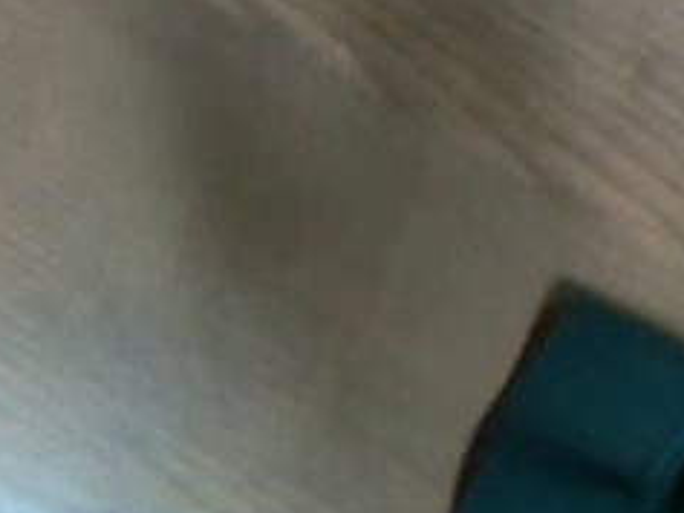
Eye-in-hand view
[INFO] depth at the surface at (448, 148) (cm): 39.7
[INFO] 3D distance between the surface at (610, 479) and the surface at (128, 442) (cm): 19.4
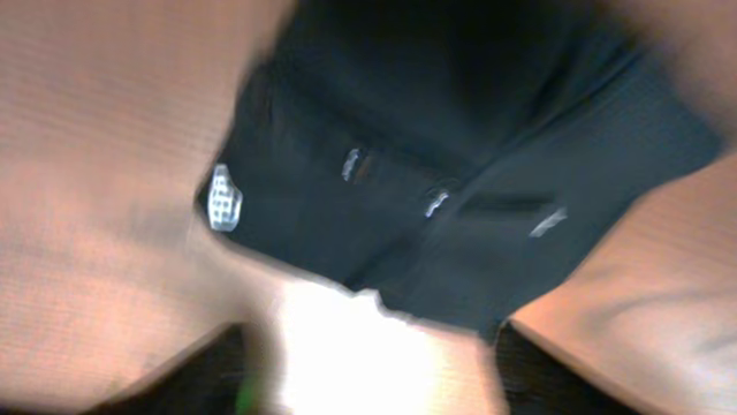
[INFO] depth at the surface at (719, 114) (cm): 21.2
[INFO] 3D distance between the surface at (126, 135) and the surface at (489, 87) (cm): 20.1
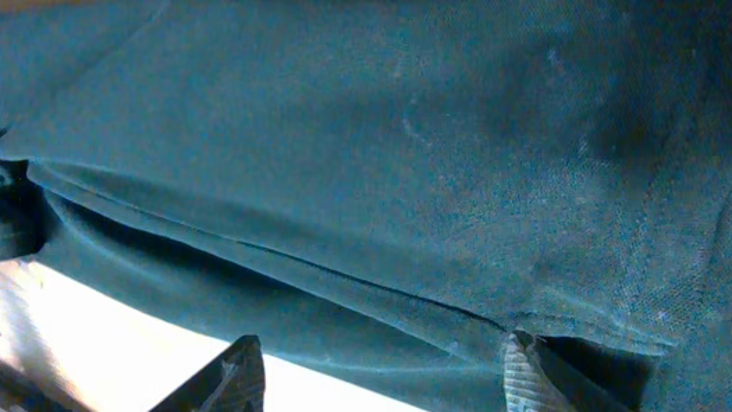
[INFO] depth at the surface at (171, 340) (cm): 30.8
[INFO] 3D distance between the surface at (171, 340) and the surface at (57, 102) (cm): 16.5
